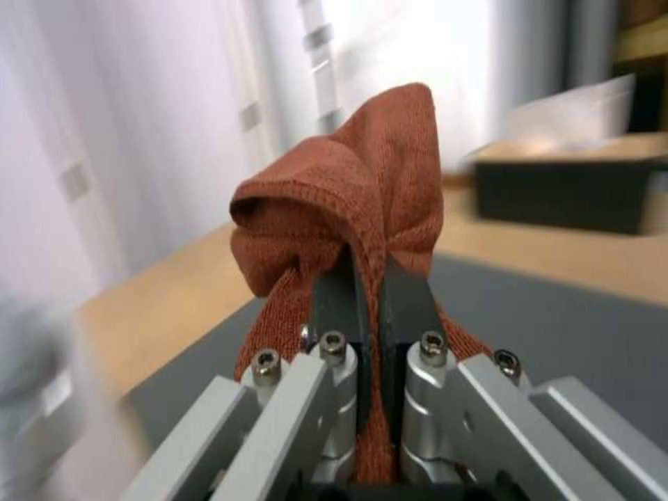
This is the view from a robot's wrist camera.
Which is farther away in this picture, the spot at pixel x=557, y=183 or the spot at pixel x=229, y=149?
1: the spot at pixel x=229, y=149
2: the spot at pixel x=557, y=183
1
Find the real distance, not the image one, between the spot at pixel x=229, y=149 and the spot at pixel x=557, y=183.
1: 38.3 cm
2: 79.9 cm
2
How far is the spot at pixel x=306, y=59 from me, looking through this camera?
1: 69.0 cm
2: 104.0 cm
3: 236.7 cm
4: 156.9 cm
2
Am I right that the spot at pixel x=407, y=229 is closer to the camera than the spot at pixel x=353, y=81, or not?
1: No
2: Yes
2
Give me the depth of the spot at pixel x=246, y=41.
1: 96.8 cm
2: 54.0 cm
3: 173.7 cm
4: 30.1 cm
1
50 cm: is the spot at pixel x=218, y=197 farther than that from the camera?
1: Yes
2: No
1
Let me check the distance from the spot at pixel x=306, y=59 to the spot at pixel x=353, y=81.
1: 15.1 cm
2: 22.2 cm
2
